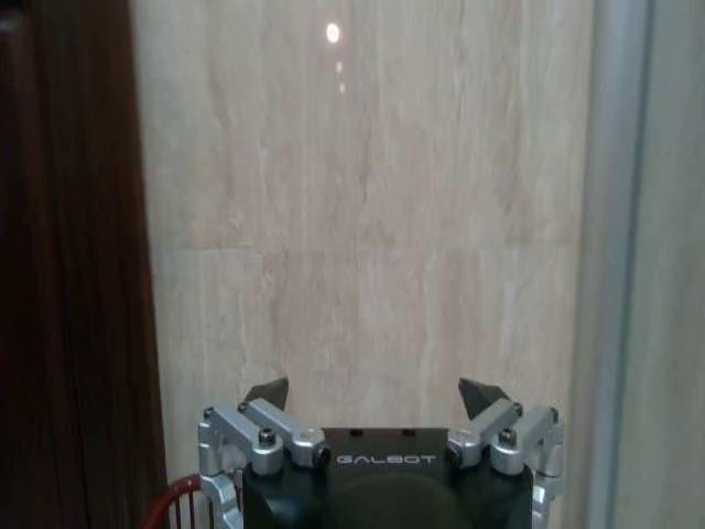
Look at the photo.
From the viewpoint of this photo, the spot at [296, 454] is 123 mm away.
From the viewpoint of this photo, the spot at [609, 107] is 350 mm away.
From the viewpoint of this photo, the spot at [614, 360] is 356 mm away.
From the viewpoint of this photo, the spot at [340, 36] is 375 mm away.
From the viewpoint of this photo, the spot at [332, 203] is 389 mm away.
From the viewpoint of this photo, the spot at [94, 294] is 384 mm away.
